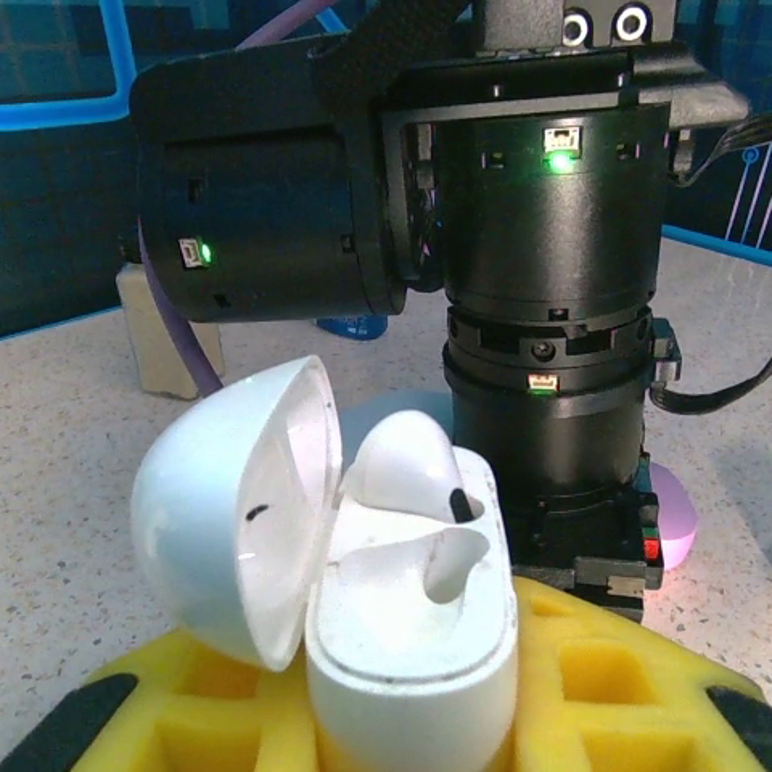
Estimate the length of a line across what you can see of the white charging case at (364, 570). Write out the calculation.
Real span: about 4.2 cm
Opposite edges: (183, 413), (514, 699)
Apparent span = sqrt((514 - 183)^2 + (699 - 413)^2) = 437 px
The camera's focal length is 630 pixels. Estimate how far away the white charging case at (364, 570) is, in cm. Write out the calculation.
Depth = focal length * real span / apparent span = 630 * 4.2 / 437 = 6.1 cm
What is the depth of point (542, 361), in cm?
15.5
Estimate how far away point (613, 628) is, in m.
0.071
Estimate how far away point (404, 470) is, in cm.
7.5
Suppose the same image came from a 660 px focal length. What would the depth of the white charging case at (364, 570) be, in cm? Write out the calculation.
Depth = focal length * real span / apparent span = 660 * 4.2 / 437 = 6.3 cm
